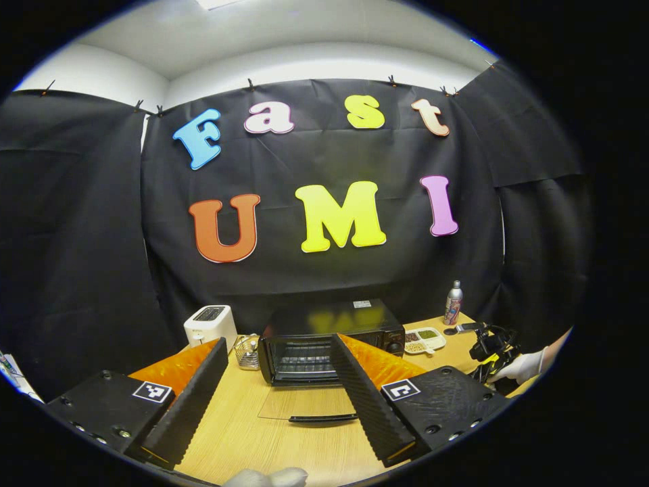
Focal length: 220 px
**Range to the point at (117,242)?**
The point at (117,242) has a depth from the camera of 0.516 metres.

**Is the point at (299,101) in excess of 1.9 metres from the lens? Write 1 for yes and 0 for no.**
0

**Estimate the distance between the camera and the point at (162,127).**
The distance from the camera to the point at (162,127) is 0.708 metres.

